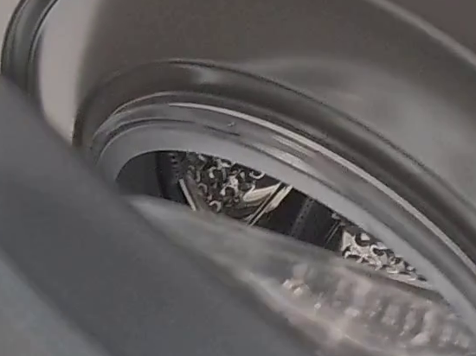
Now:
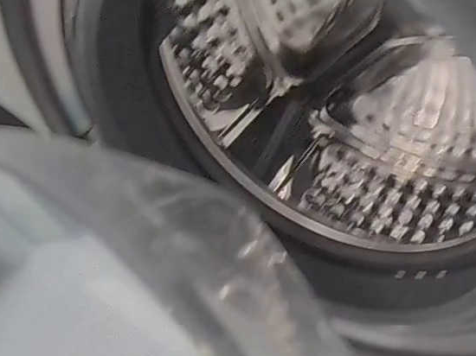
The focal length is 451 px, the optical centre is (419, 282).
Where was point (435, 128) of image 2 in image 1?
hidden
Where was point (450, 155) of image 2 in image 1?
hidden
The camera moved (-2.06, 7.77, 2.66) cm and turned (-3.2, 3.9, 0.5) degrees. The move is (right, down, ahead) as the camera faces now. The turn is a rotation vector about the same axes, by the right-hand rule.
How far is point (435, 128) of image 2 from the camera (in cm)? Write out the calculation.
Same point in image 1: hidden, so can't triangulate
Depth by eye ≈ 50.2 cm
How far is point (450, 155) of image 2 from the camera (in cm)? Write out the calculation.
Same point in image 1: hidden, so can't triangulate
Depth by eye ≈ 49.1 cm
